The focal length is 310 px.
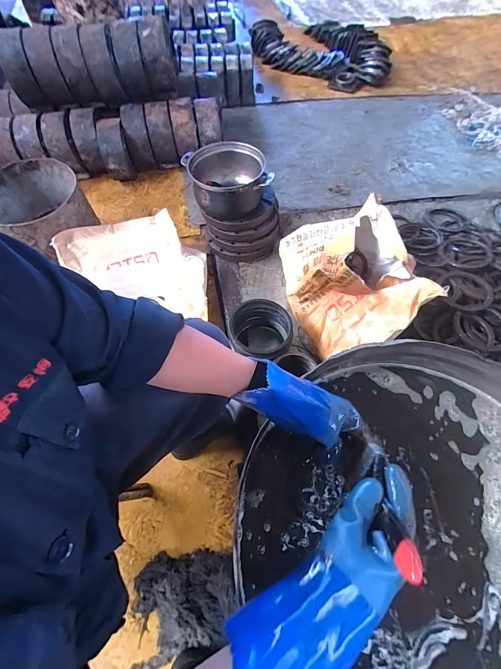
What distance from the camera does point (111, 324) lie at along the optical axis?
33.3 centimetres

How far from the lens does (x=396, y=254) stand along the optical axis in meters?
0.788

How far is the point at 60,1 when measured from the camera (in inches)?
48.98

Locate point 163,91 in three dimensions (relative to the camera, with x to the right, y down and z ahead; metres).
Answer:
(-0.322, -0.903, 1.153)

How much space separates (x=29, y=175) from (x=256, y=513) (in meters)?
1.121

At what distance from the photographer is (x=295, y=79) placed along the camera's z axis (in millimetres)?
1654

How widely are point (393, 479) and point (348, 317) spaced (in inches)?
20.04

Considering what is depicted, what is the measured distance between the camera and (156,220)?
967 millimetres

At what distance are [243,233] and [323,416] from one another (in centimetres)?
69.0

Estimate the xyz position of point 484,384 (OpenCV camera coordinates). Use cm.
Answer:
(39.5, 8.4, 52.4)

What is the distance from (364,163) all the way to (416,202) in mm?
291

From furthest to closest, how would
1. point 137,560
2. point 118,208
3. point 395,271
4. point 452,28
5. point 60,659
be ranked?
point 452,28 → point 118,208 → point 395,271 → point 137,560 → point 60,659

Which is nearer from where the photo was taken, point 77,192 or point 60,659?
point 60,659

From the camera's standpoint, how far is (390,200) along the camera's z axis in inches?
43.74

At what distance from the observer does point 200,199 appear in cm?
89.2

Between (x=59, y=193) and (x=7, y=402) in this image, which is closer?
(x=7, y=402)

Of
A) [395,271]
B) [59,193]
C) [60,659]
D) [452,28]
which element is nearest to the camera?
[60,659]

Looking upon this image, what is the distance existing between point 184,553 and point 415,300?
785 millimetres

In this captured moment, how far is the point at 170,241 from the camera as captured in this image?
93.6cm

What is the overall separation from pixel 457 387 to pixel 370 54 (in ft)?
5.472

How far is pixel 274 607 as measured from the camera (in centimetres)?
28.3

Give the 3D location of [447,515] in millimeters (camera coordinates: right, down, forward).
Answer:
(300, 275, 472)

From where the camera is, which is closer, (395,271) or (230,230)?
(395,271)
